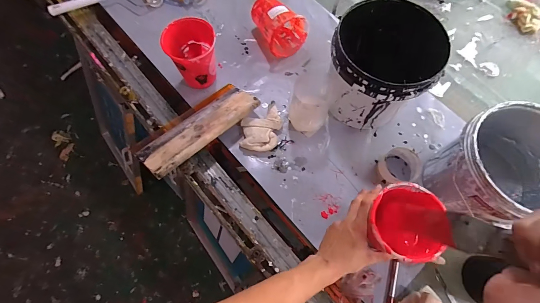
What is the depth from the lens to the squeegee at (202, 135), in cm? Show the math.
Edges: (146, 167), (249, 93)
True size across the view ≈ 28.7 cm
Size in pixels = sqrt((249 - 146)^2 + (167 - 93)^2) = 127 px
Focal length ≈ 290 px
Depth = focal length * true size / size in pixels = 290 * 28.7 / 127 = 65.5 cm
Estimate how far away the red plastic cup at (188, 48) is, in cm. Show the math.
Edges: (194, 17), (194, 88)
True size across the view ≈ 16.7 cm
Size in pixels = 88 - 17 = 71 px
Depth = focal length * true size / size in pixels = 290 * 16.7 / 71 = 68.2 cm
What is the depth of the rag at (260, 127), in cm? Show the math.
Edges: (271, 102), (271, 150)
True size across the view ≈ 11.4 cm
Size in pixels = 150 - 102 = 48 px
Depth = focal length * true size / size in pixels = 290 * 11.4 / 48 = 68.9 cm
